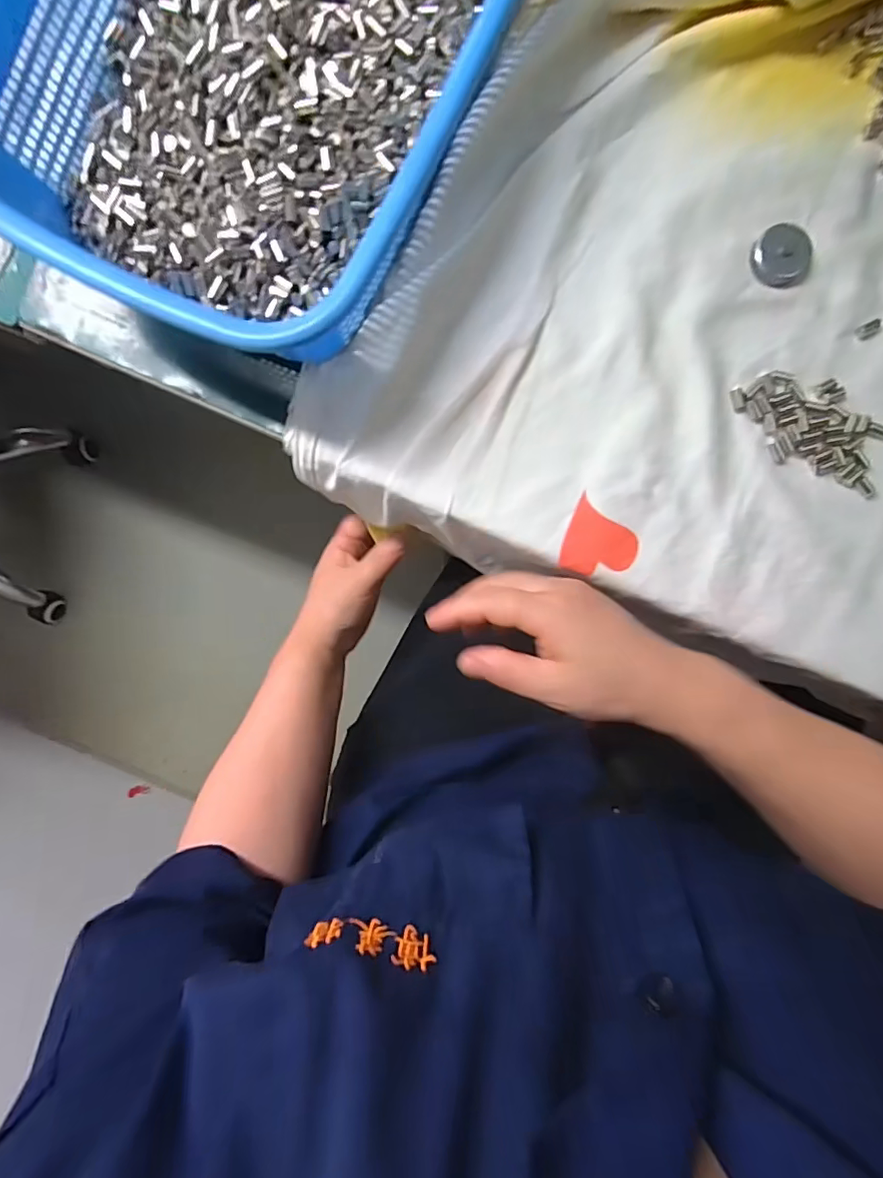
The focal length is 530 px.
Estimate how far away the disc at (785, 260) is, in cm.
29.0
